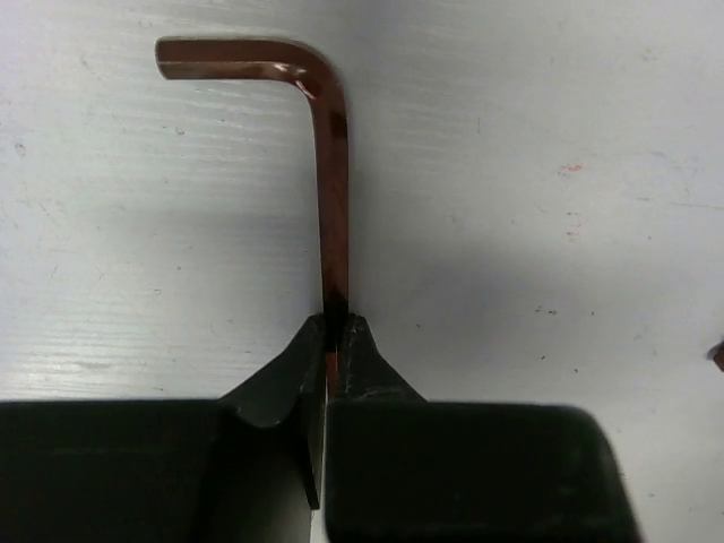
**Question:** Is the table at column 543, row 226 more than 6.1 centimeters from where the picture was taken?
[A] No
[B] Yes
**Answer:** [B] Yes

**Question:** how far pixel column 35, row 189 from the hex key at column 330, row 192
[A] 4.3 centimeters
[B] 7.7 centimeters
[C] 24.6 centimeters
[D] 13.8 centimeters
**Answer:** [B] 7.7 centimeters

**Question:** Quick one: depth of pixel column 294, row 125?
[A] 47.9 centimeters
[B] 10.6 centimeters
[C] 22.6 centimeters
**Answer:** [B] 10.6 centimeters

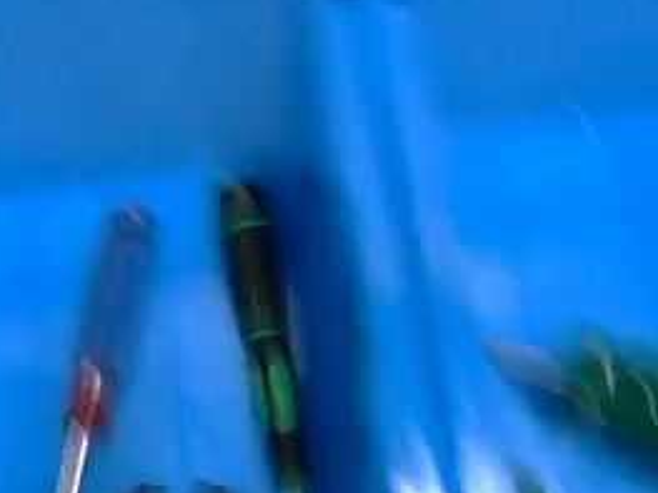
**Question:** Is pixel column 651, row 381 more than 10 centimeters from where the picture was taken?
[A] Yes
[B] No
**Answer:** [A] Yes

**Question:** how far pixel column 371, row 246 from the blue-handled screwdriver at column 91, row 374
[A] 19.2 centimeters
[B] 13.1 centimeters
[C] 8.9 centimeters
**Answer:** [B] 13.1 centimeters

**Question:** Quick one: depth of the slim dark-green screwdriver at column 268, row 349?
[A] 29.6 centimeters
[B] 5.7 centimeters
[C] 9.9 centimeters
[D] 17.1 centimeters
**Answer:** [A] 29.6 centimeters

